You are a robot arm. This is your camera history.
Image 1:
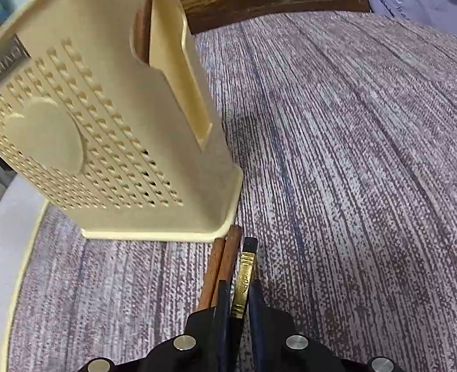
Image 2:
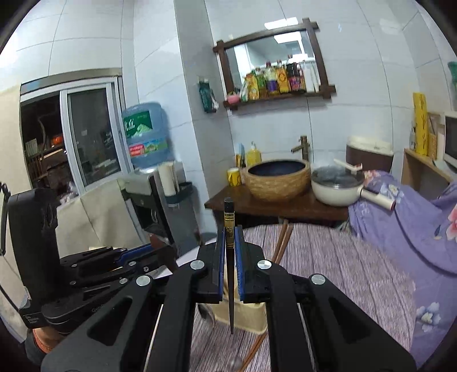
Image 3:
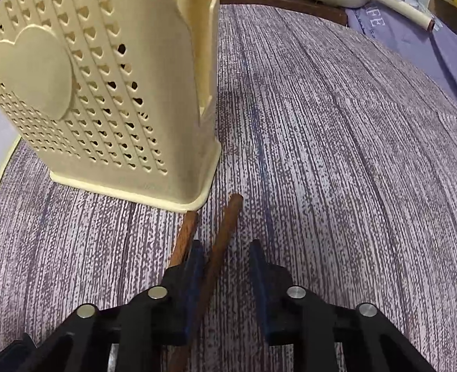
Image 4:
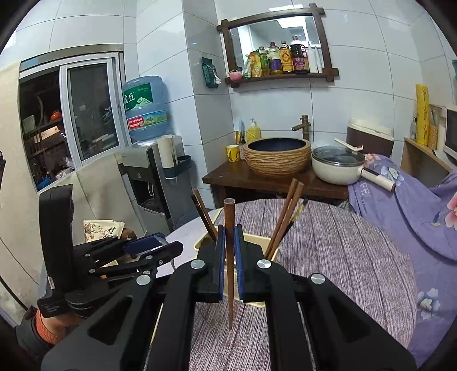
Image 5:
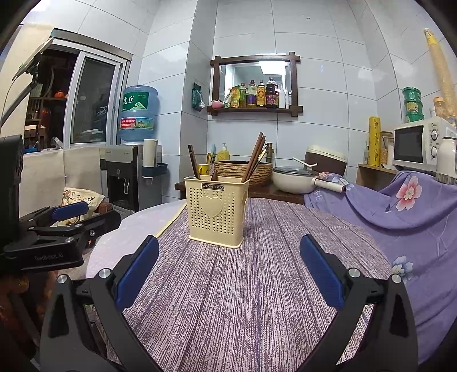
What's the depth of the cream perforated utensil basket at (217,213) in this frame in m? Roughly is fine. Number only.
0.39

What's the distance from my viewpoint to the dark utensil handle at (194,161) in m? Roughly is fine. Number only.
0.45

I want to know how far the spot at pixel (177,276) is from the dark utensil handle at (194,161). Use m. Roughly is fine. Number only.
0.28

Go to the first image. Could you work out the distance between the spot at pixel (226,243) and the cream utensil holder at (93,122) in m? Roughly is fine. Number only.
0.10

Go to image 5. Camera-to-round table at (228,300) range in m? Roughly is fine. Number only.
0.23

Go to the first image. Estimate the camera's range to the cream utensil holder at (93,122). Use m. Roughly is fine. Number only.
0.10

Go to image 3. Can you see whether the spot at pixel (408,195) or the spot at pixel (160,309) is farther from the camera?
spot at pixel (408,195)

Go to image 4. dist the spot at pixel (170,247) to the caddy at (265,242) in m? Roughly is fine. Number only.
0.18

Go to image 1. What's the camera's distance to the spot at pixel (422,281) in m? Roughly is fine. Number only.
0.11

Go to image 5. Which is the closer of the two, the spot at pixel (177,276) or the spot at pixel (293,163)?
spot at pixel (177,276)

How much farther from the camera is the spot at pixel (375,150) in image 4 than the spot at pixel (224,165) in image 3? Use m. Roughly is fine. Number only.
0.51

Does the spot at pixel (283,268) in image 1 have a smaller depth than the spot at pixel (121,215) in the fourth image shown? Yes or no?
yes

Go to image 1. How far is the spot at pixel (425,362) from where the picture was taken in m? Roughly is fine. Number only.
0.08

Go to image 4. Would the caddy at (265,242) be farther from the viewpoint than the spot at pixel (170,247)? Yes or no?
yes

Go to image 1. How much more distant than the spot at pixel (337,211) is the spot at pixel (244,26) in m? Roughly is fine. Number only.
0.29

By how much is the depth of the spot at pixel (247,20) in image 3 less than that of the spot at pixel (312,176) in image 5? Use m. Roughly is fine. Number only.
0.54

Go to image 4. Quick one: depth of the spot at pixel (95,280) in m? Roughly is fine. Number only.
0.09

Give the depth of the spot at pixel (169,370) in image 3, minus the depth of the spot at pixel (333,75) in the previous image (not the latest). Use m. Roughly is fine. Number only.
-0.68

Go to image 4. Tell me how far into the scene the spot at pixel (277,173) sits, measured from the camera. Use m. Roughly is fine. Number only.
0.85

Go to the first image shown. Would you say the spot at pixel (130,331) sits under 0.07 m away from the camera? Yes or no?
no

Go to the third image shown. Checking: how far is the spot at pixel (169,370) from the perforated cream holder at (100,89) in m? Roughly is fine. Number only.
0.13

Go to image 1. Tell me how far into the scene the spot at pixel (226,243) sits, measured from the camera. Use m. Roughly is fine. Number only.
0.16

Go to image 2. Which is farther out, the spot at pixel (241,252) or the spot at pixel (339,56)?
spot at pixel (339,56)

